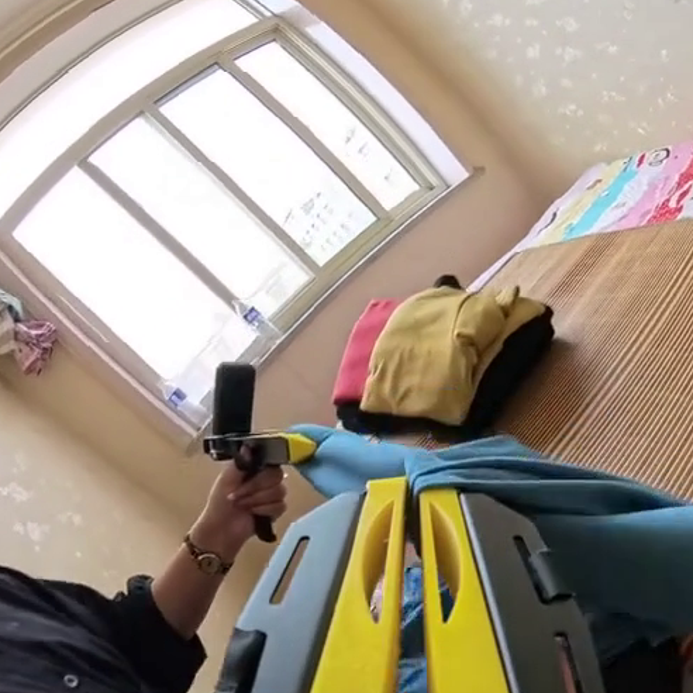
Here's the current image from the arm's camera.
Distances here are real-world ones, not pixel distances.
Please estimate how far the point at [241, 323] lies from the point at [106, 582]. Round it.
about 123 cm
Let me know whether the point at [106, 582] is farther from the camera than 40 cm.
yes
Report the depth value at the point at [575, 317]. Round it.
about 77 cm
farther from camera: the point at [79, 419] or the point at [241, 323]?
the point at [241, 323]
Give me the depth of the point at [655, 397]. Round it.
about 44 cm
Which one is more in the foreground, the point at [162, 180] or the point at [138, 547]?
the point at [138, 547]
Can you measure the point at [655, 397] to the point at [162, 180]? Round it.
about 208 cm
